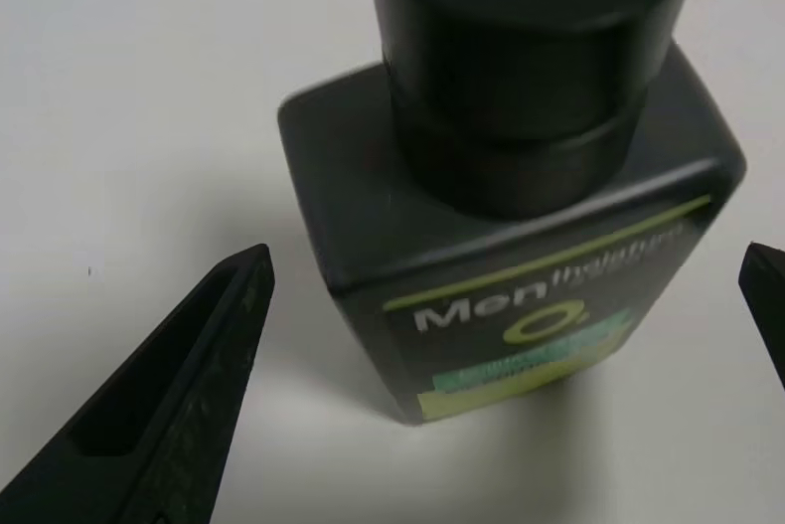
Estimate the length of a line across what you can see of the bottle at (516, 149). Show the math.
Physical size ≈ 5.9 cm
Endpoints: (294, 184), (721, 118)
Size in pixels = sqrt((721 - 294)^2 + (184 - 118)^2) = 432 px
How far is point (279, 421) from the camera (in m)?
0.18
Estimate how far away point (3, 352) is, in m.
0.19
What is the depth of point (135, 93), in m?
0.23
